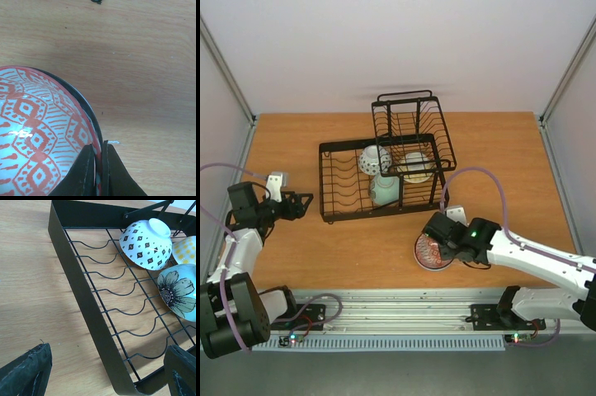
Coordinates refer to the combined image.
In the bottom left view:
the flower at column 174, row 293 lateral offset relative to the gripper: 11.3 centimeters to the right.
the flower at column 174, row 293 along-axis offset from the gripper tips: 17.9 centimeters.
